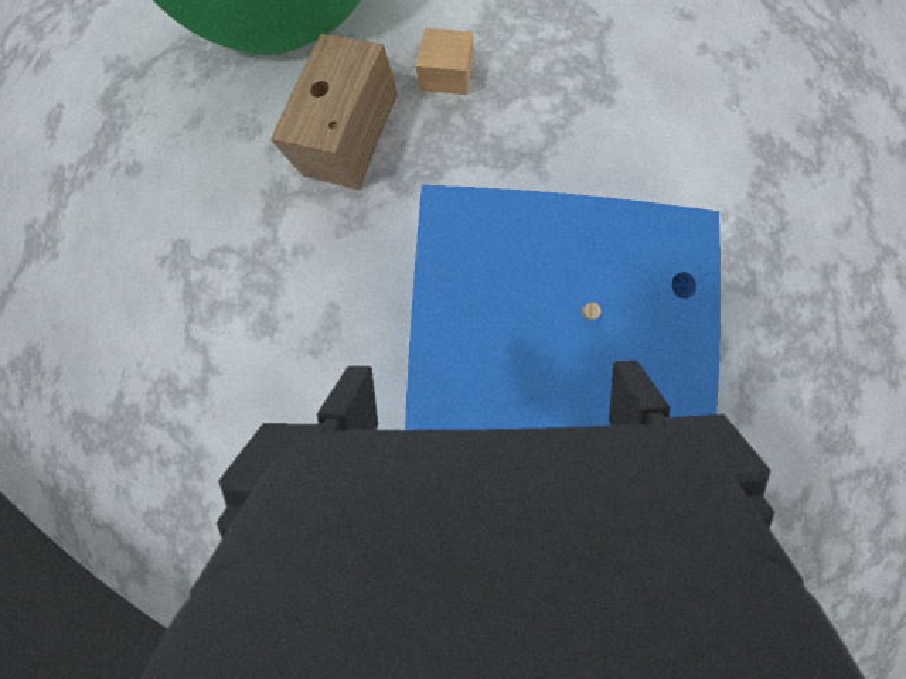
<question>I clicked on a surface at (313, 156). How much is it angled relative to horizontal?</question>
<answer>~90°</answer>
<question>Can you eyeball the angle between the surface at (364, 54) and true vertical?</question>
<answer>~90°</answer>
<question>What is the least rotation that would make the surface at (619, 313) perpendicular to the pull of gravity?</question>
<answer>~0°</answer>
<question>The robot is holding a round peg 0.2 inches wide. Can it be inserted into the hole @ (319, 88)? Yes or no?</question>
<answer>Yes</answer>
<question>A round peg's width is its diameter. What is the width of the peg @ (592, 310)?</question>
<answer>~0.3 inches</answer>
